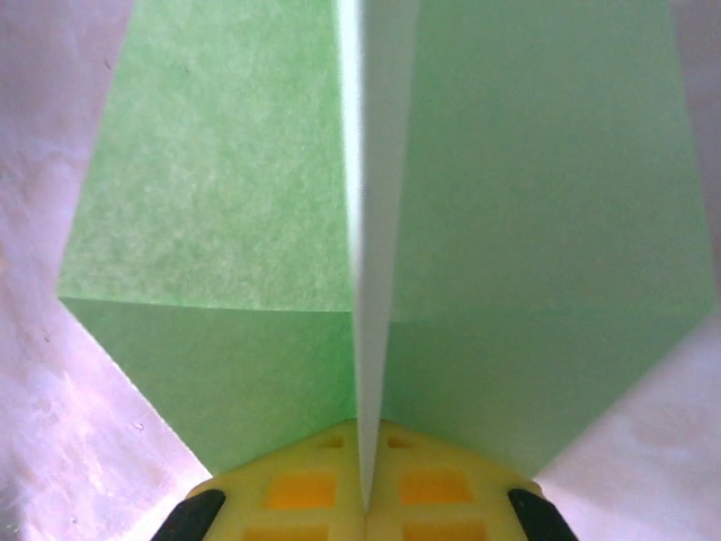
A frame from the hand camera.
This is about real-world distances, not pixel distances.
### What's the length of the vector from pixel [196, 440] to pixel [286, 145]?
45mm.

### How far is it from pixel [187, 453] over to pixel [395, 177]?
135mm.

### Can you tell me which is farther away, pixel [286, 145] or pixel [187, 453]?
Pixel [187, 453].

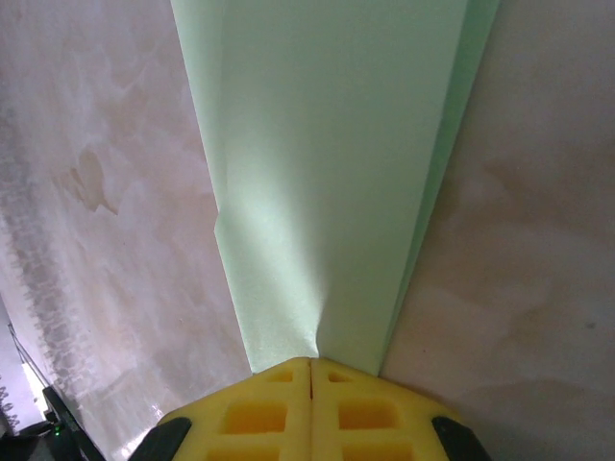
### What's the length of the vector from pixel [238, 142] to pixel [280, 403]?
56mm.

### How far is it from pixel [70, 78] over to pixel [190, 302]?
98mm.

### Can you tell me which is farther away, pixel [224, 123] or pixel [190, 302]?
Pixel [190, 302].

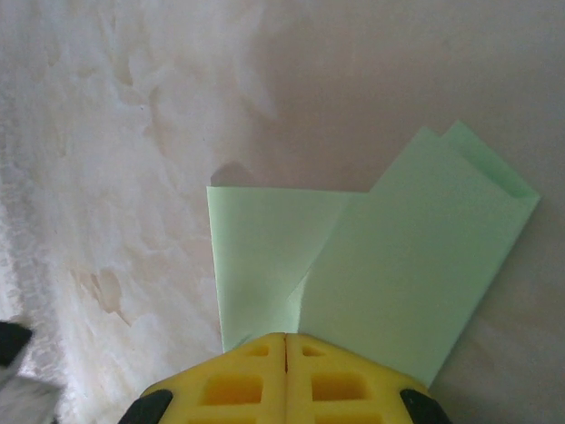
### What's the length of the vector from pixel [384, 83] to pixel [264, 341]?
62mm.

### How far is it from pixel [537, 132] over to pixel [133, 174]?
127mm.

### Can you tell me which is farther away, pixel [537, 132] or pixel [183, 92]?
Pixel [183, 92].

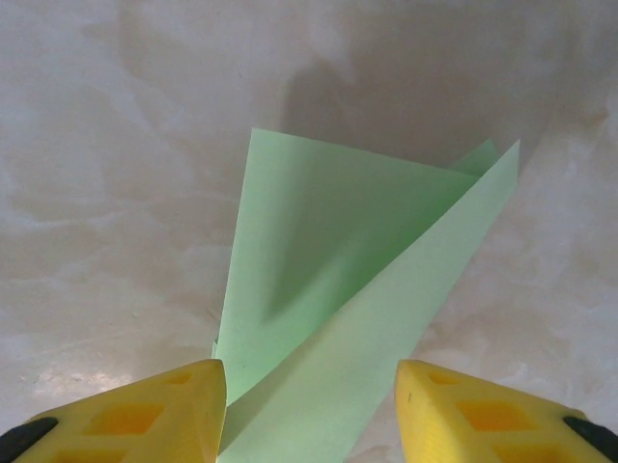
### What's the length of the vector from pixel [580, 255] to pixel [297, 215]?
100mm.

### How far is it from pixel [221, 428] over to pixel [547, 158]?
122mm.

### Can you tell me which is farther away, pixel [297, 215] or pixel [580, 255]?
Pixel [580, 255].

